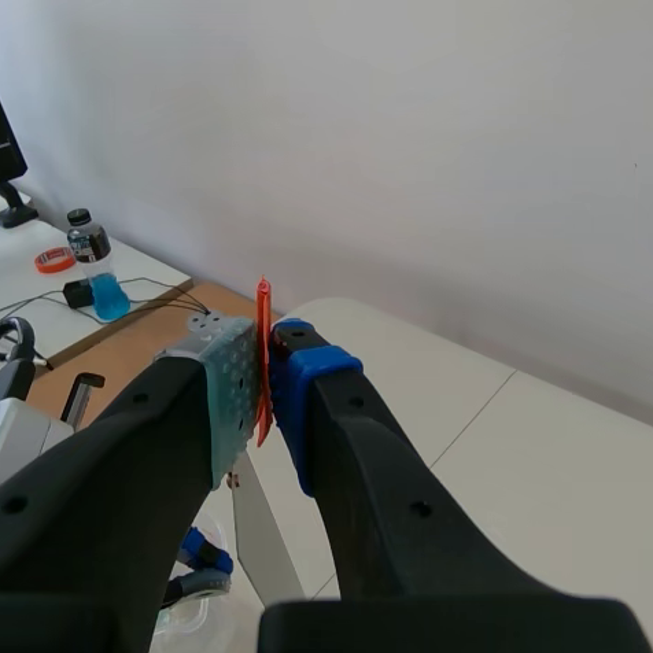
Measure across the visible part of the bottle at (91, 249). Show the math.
Physical size ≈ 22.6 cm
Edges: (76, 210), (118, 318)
Size in the image = sqrt((118 - 76)^2 + (318 - 210)^2) = 116 px
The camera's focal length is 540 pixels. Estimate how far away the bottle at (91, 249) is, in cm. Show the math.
Distance from the camera = focal length * physical size / size in the image = 540 * 22.6 / 116 = 105.2 cm
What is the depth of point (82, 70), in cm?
108.6
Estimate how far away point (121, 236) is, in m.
1.362
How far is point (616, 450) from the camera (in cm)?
47.5
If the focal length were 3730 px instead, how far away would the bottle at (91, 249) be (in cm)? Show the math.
Distance from the camera = focal length * physical size / size in the image = 3730 * 22.6 / 116 = 726.7 cm
